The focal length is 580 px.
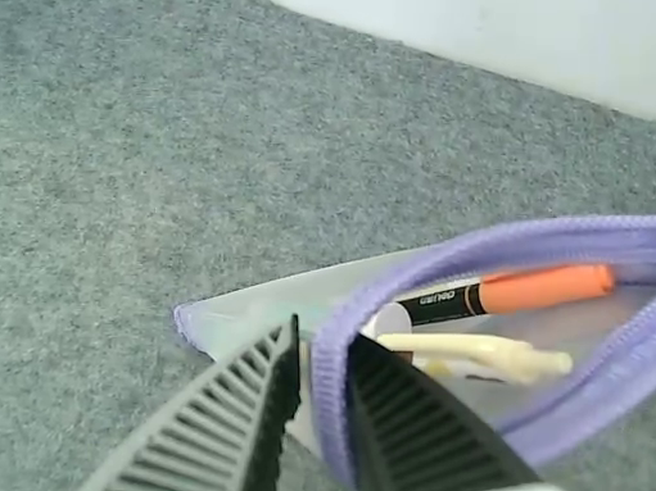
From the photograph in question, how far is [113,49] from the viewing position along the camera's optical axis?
378mm

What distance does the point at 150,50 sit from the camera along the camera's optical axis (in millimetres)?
384

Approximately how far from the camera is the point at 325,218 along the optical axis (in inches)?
13.77

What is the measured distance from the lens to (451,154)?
15.38 inches

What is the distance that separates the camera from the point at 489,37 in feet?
1.353

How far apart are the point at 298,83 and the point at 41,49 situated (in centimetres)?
16.1

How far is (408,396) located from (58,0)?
15.46 inches

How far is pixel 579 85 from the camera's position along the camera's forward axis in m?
0.431

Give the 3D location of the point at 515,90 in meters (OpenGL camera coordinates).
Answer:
(0.141, 0.117, -0.430)

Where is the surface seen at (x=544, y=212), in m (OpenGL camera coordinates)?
(0.145, 0.022, -0.383)

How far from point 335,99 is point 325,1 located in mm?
78

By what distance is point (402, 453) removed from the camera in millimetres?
89

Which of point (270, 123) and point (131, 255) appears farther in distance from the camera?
point (270, 123)

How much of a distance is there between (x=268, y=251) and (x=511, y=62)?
0.239 meters

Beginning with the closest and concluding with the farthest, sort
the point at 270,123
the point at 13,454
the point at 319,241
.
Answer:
the point at 13,454 < the point at 319,241 < the point at 270,123

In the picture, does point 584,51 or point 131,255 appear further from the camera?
point 584,51

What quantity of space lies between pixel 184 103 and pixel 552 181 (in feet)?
0.827

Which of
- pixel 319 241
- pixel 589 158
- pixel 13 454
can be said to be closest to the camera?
pixel 13 454

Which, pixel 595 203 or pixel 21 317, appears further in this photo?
pixel 595 203

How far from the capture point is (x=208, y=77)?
38.2 centimetres

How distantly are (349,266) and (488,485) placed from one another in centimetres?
25.6

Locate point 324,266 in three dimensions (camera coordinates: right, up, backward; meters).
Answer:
(-0.002, -0.012, -0.335)

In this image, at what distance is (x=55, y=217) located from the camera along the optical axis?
0.320 metres
